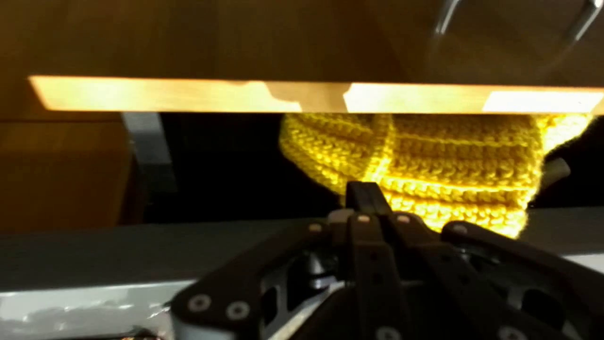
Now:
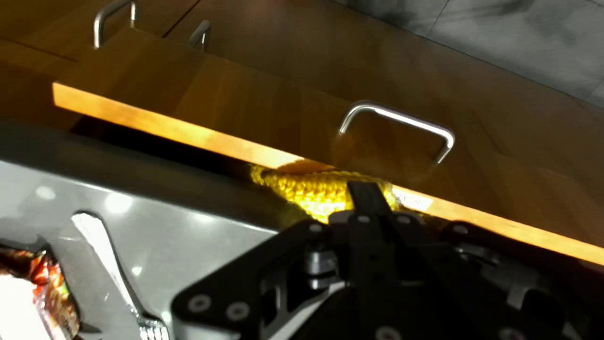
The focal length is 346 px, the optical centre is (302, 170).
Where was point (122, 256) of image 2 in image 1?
hidden
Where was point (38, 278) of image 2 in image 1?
out of view
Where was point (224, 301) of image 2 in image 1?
on the gripper
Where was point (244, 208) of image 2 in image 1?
hidden
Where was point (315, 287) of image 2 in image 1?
moved
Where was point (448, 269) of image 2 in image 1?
on the gripper
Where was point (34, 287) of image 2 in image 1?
out of view
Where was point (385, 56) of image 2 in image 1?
out of view
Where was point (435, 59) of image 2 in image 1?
out of view
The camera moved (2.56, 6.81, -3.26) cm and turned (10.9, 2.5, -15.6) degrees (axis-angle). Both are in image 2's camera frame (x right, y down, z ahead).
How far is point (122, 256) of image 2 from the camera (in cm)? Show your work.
Same point in image 1: hidden, so can't triangulate
Estimated depth ≈ 26.8 cm
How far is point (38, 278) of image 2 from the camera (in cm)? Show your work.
Same point in image 1: out of view, so can't triangulate
Estimated depth ≈ 25.6 cm
